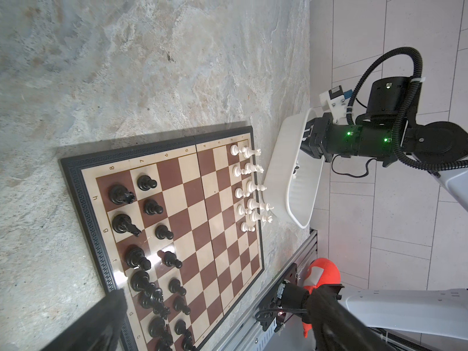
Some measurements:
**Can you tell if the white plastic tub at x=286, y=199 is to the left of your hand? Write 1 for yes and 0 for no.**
0

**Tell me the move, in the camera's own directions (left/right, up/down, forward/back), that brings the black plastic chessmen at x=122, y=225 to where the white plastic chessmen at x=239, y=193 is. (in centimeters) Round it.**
right: 13 cm, up: 2 cm and forward: 14 cm

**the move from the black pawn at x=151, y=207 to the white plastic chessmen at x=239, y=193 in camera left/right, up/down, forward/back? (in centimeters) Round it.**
right: 11 cm, up: 1 cm and forward: 12 cm

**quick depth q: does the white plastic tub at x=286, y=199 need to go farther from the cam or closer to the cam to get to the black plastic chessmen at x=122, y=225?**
closer

